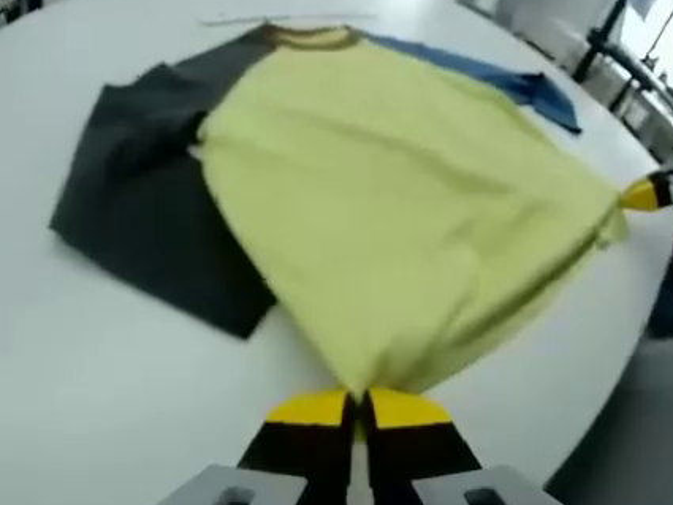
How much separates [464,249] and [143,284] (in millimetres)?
179

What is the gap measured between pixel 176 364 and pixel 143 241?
2.78 inches

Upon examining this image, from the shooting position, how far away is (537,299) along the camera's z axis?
19.1 centimetres

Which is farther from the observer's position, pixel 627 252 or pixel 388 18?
pixel 388 18

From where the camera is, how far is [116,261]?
6.08 inches

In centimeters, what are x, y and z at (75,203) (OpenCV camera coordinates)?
(-16.1, -2.9, 16.0)

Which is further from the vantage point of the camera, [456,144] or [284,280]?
[456,144]

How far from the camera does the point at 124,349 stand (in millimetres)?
136

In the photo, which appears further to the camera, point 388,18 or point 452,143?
point 388,18

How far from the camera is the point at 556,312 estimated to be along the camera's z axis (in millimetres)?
191

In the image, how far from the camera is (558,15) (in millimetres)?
2749

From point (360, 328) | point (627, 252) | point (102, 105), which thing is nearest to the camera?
point (360, 328)

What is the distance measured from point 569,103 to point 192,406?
0.583 meters

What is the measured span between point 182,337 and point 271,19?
433 mm

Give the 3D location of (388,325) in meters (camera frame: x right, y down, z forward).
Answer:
(0.023, 0.032, 0.145)

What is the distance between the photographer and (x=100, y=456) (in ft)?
0.342

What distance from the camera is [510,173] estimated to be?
0.817 feet

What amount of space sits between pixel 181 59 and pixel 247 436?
0.350 metres

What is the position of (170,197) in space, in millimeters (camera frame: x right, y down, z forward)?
(-100, -33, 182)

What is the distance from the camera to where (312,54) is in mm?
316

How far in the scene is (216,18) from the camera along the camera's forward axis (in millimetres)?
366

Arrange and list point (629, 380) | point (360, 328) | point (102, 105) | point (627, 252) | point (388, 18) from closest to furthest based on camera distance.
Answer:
1. point (360, 328)
2. point (629, 380)
3. point (102, 105)
4. point (627, 252)
5. point (388, 18)

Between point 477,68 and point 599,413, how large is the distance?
44.6cm
